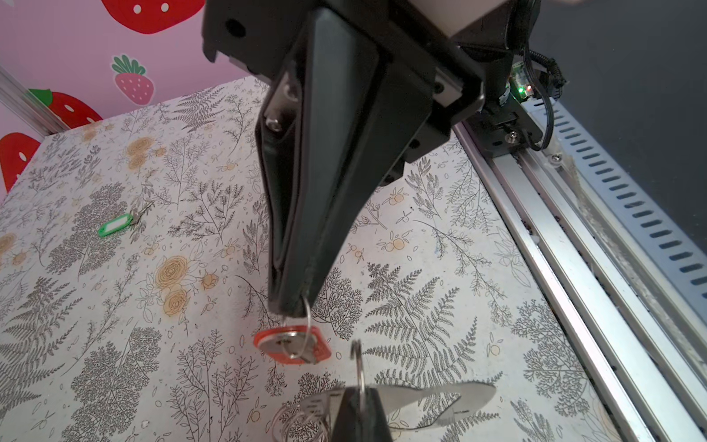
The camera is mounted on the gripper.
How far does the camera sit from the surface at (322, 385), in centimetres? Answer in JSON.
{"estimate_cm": 25.1}

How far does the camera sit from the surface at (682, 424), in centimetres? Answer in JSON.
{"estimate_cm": 19.0}

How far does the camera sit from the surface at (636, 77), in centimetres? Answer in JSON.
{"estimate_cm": 37.3}

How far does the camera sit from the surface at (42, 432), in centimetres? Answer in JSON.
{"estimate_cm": 27.8}

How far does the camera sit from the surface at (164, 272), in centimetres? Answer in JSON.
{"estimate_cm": 35.5}

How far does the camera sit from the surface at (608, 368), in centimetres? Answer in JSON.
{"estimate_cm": 21.7}

